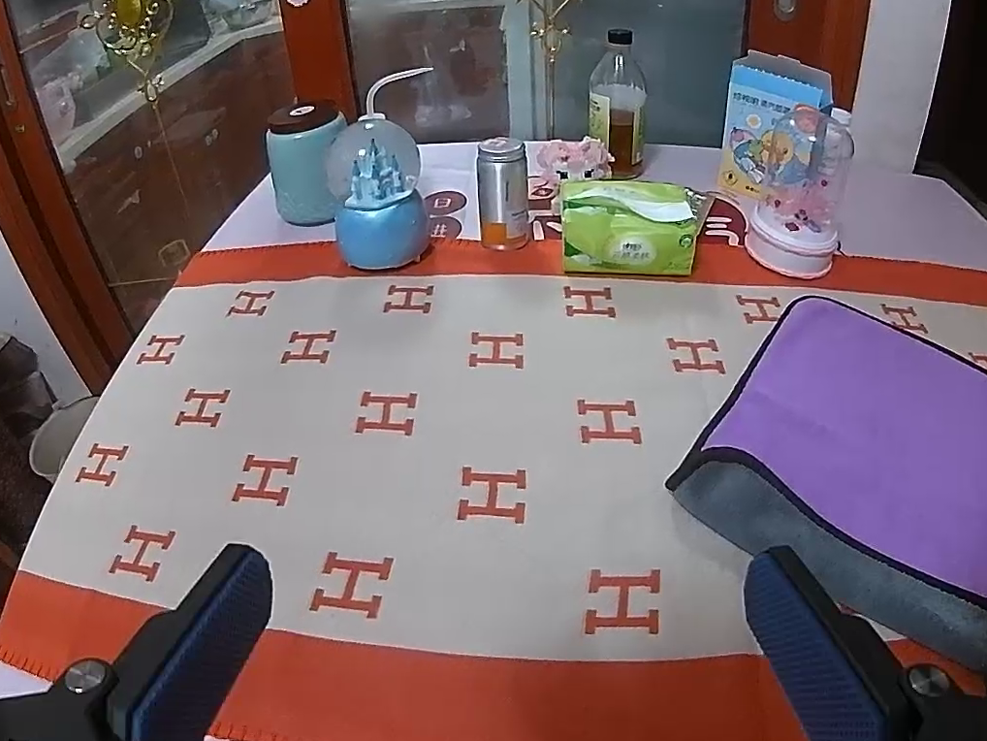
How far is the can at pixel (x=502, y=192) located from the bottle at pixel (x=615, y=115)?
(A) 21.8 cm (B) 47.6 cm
(A)
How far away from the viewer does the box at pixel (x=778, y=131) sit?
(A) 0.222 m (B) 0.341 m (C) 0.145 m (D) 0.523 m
(D)
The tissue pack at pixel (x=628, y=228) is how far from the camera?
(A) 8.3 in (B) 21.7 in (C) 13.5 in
(B)
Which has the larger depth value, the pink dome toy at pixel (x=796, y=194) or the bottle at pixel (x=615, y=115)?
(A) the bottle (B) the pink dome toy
(A)
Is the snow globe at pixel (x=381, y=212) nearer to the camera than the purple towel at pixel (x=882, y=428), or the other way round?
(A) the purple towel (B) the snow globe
(A)
